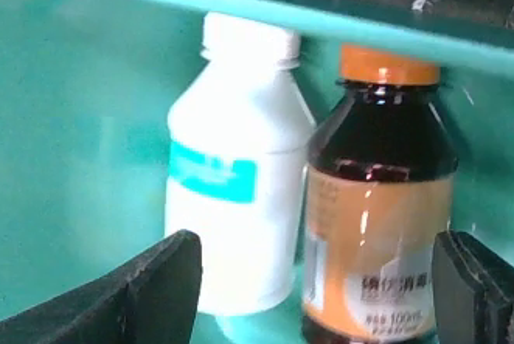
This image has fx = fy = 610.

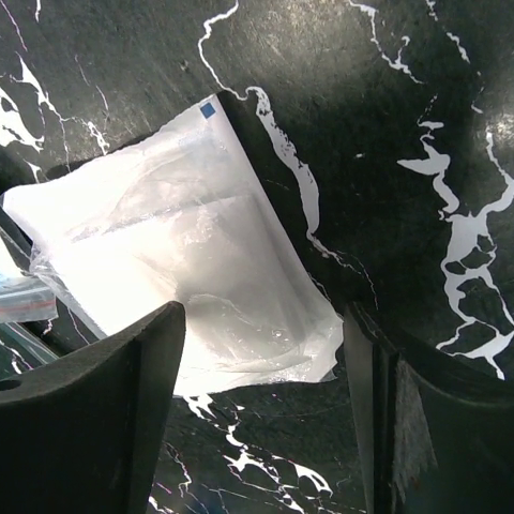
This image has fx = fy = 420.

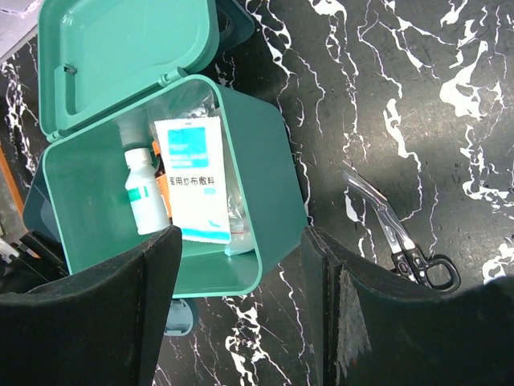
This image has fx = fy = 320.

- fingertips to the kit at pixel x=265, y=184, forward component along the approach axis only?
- Approx. 7.9 cm
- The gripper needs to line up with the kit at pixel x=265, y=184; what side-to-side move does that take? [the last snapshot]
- Right 1.5 cm
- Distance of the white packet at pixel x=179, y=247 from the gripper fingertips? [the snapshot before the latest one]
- Approx. 3.7 cm
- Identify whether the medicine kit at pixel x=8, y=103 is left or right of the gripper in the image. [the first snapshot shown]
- Left
